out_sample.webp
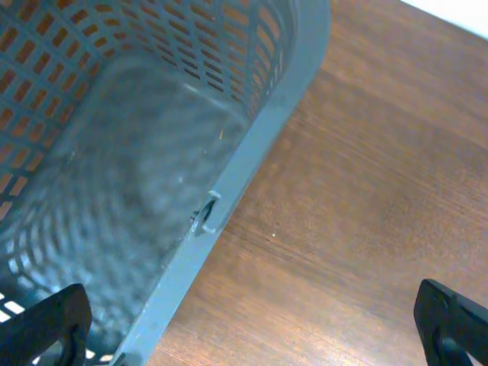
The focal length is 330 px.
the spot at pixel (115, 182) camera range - 44.7 centimetres
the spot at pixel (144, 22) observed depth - 37.1 centimetres
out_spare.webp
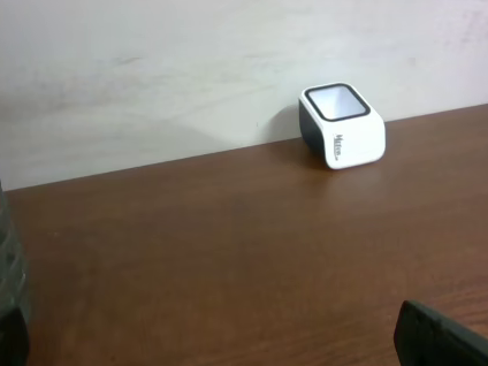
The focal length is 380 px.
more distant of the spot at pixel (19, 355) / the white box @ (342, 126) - the white box @ (342, 126)
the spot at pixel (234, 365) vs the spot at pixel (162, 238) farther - the spot at pixel (162, 238)
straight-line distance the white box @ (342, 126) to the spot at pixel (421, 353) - 45.0 centimetres
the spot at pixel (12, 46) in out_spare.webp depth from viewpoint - 51.2 centimetres
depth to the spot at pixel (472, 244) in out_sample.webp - 43.4 centimetres
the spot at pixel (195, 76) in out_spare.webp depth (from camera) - 58.1 centimetres
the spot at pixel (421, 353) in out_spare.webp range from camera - 8.6 centimetres
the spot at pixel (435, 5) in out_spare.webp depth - 60.8 centimetres
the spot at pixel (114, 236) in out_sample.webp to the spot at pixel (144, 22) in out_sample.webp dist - 26.6 centimetres
